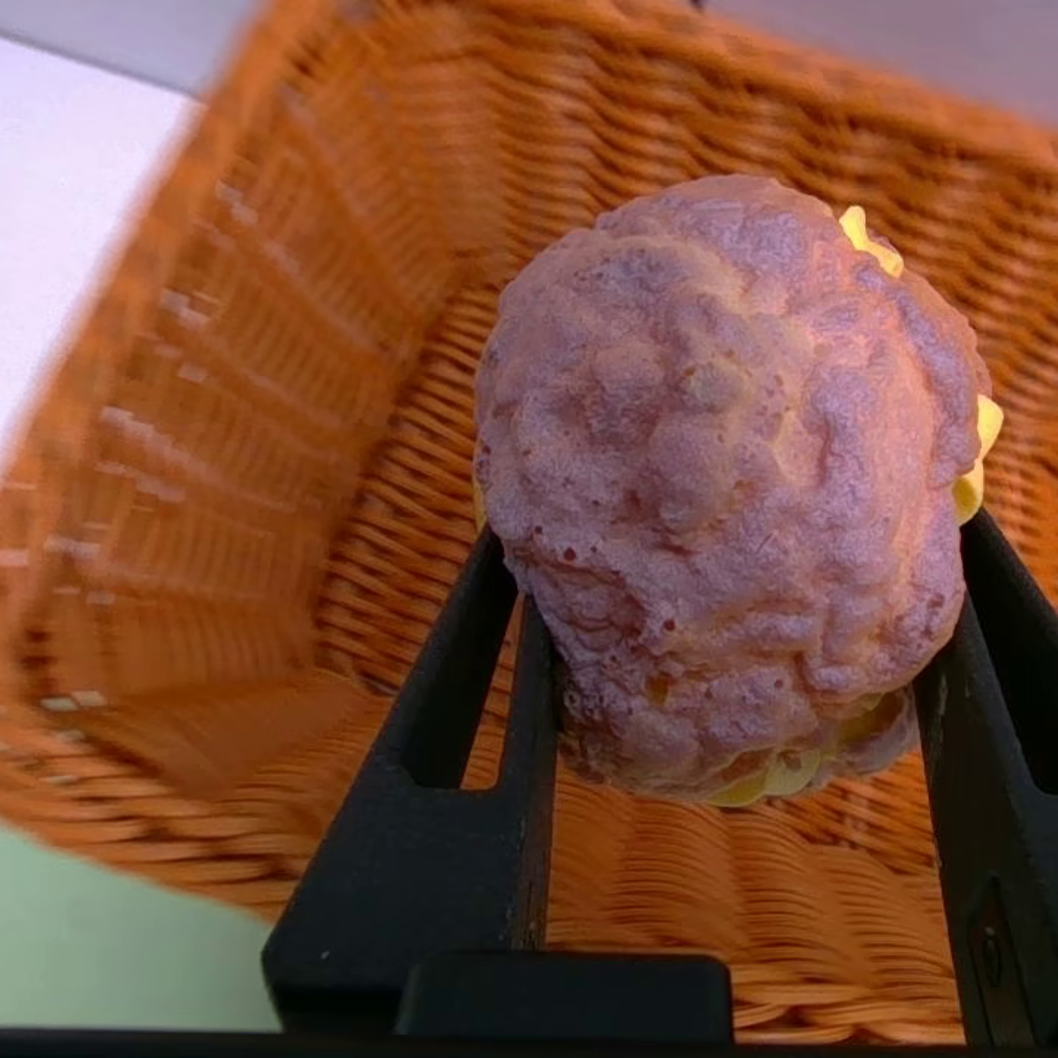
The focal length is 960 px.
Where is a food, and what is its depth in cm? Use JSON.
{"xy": [723, 485], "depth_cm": 7.9}
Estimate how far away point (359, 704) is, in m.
0.227
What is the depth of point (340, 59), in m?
0.207
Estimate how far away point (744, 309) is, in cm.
8.4
